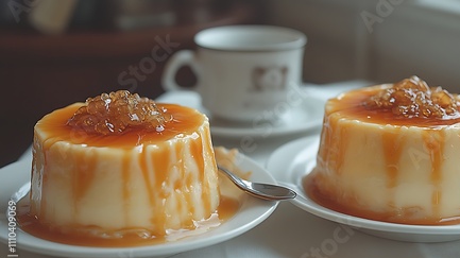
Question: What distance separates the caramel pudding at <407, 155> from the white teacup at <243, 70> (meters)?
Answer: roughly 0.236 metres

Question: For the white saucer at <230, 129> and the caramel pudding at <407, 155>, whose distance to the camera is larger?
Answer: I'd go with the white saucer.

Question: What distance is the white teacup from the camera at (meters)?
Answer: Estimated at 0.812 metres.

